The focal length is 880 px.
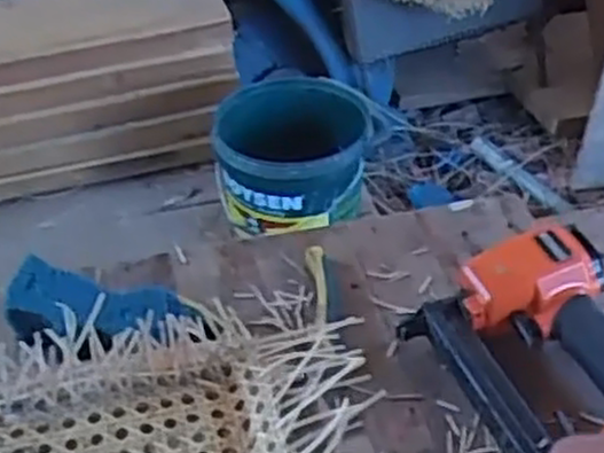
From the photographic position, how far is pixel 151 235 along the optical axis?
1.92 meters

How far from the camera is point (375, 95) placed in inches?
87.37

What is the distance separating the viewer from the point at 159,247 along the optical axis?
1.92 meters

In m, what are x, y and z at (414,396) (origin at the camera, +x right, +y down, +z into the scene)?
(0.084, 0.126, 0.660)

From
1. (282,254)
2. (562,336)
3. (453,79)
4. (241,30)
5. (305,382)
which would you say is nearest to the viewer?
(305,382)

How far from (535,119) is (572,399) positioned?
180.0 cm

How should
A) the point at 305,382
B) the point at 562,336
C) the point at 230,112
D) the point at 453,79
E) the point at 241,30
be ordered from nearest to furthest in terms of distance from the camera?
the point at 305,382
the point at 562,336
the point at 230,112
the point at 241,30
the point at 453,79

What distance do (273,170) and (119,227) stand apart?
50.7 centimetres

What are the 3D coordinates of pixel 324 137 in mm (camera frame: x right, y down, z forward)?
(42, -163, 1602)

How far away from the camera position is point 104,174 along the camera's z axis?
1.86 m

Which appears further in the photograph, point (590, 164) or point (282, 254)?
point (590, 164)

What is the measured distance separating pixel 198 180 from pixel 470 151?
75.2cm

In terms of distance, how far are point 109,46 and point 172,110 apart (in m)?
0.21

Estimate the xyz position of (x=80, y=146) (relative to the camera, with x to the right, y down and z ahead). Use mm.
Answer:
(-455, -165, 1818)

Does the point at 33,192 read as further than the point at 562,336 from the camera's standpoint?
Yes

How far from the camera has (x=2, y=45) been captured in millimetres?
1792

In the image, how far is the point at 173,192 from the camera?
1.91 metres

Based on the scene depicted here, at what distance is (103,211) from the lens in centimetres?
189.4

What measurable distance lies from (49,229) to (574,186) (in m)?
1.26

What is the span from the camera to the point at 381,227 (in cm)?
78.7

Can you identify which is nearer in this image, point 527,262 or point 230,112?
point 527,262

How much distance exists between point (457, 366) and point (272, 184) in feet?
3.13

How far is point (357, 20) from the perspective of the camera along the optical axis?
2029 millimetres
